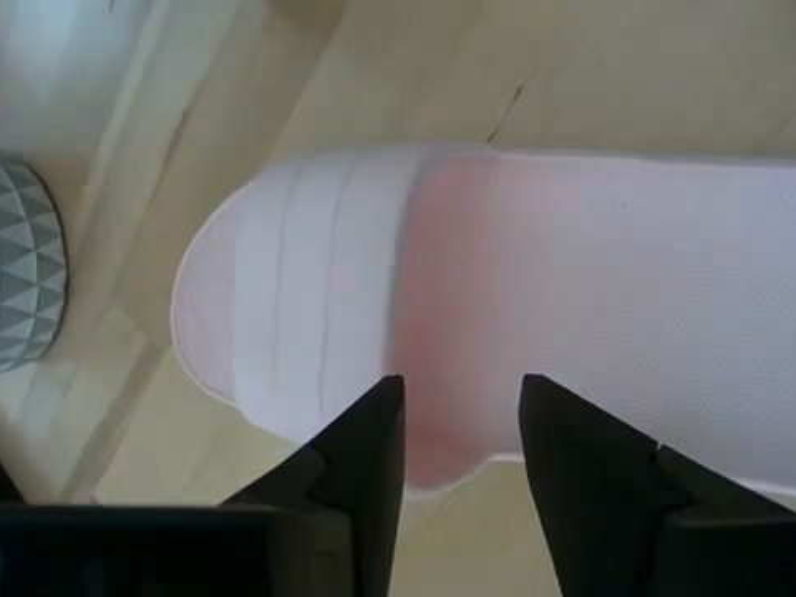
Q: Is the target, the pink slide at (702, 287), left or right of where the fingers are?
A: right
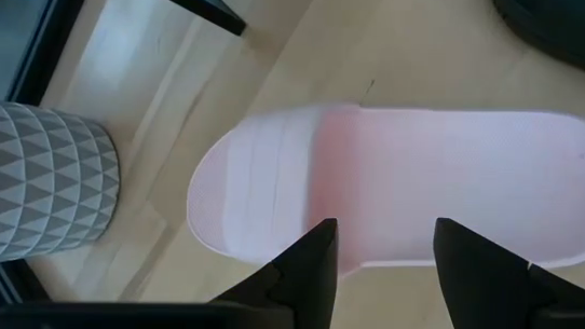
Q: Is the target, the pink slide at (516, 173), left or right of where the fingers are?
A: right
